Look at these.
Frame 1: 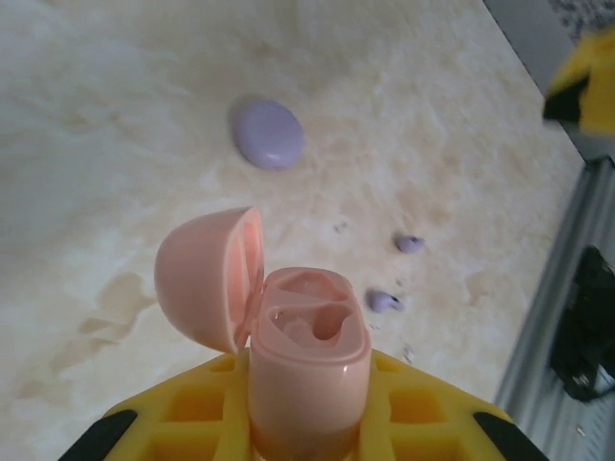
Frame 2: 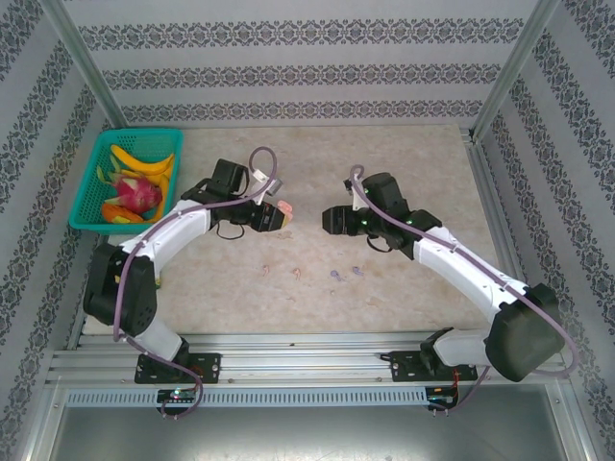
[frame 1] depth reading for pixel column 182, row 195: 23.6 centimetres.
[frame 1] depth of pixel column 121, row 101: 23.1 centimetres.
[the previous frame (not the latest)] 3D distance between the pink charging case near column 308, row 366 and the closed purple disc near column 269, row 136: 22.1 centimetres.
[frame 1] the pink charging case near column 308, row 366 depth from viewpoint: 5.5 centimetres.
